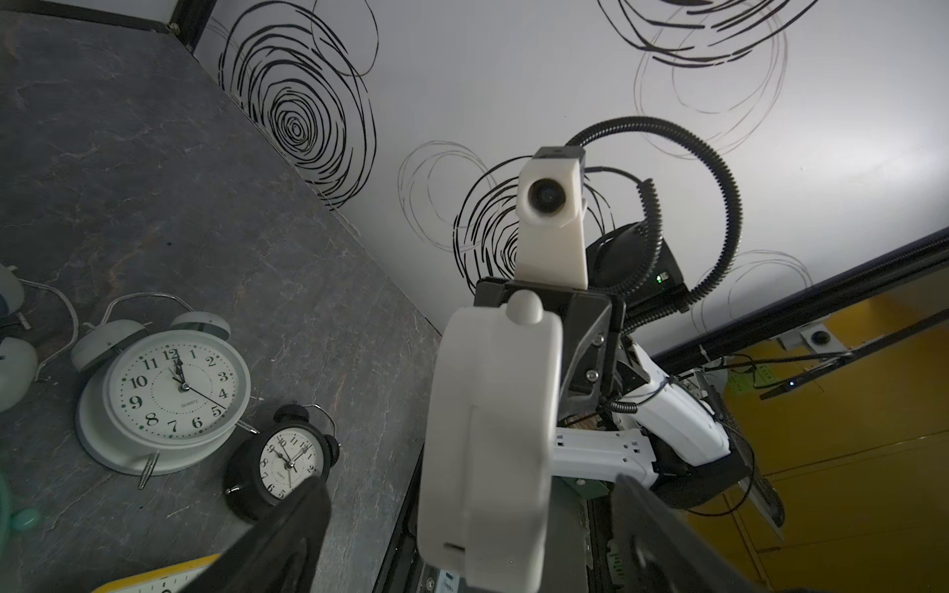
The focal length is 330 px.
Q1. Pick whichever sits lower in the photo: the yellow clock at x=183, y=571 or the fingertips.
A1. The yellow clock at x=183, y=571

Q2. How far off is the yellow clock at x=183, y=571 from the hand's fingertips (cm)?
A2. 30.1 cm

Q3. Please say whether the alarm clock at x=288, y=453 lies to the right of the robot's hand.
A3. No

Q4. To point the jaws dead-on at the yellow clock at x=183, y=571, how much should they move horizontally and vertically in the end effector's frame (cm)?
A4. Left by 21.8 cm / down by 19.5 cm

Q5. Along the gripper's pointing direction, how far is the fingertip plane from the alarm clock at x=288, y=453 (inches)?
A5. 7.0 in

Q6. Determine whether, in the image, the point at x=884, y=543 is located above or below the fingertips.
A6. Below

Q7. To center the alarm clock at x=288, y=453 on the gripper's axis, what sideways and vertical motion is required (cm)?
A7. Left by 19.0 cm / down by 20.1 cm

